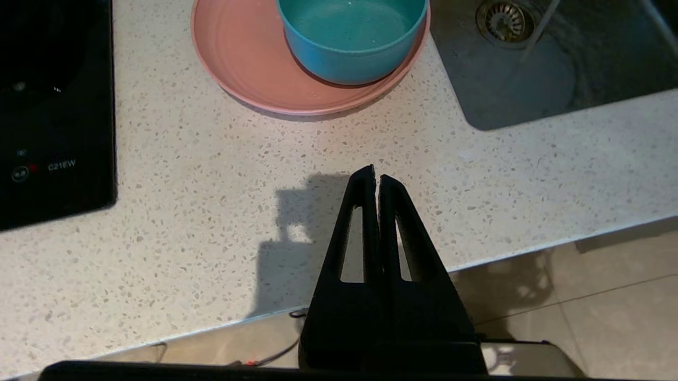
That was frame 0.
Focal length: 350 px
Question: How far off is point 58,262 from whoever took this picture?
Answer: 10.1 inches

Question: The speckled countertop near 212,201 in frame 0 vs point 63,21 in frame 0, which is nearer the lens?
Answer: the speckled countertop near 212,201 in frame 0

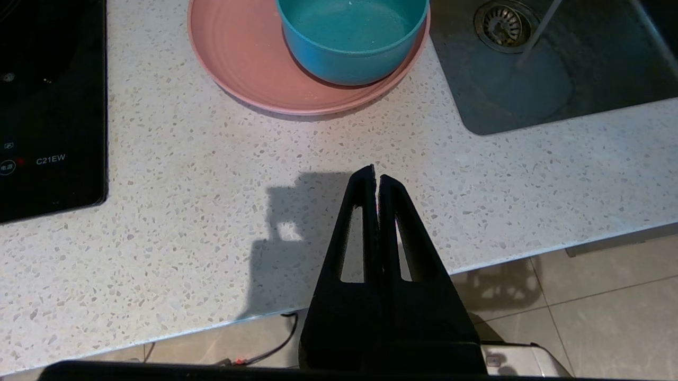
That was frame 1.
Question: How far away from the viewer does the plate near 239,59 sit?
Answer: 11.5 inches

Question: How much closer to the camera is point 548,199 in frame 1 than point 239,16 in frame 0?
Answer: 1.7 inches

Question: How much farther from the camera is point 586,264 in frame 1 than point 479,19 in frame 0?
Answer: 28.8 inches

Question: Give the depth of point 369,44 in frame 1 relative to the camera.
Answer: 11.6 inches

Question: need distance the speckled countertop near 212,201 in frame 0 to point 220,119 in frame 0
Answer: 2.8 inches

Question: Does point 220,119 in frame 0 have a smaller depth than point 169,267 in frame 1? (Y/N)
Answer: N

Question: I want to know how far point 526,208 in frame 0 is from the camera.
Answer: 10.3 inches

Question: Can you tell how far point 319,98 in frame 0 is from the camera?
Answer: 11.3 inches

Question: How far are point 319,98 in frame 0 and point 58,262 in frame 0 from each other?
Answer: 9.4 inches

